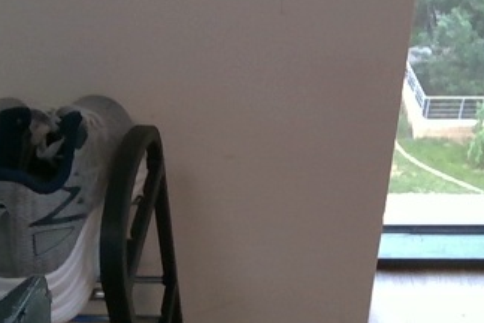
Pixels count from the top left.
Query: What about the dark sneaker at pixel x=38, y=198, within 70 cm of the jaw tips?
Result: Yes.
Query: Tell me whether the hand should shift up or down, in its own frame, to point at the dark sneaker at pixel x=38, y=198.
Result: Down.
